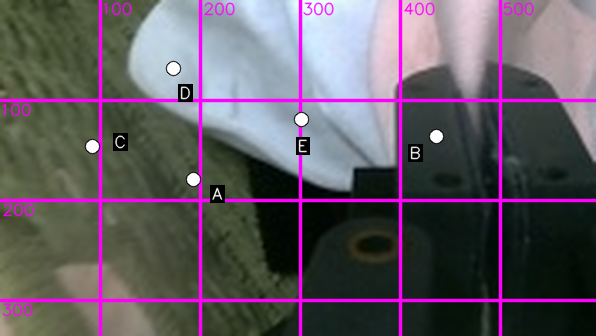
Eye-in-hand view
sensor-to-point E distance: 9 in
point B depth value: 4 in
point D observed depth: 9 in
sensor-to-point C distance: 9 in
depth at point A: 11 in
